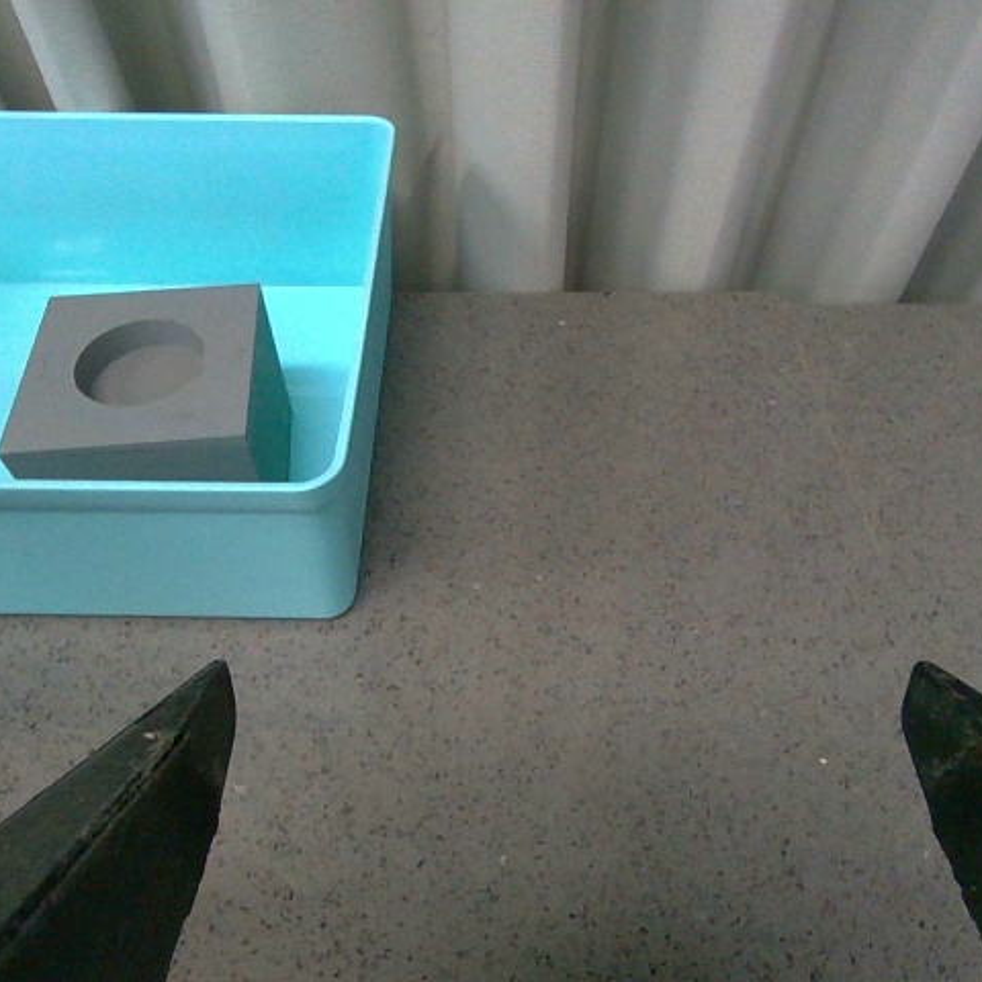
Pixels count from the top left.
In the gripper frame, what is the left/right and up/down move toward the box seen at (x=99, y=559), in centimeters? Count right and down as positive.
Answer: -15.0, 9.7
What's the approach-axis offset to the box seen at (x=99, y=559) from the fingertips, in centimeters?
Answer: 16.9
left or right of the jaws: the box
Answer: left
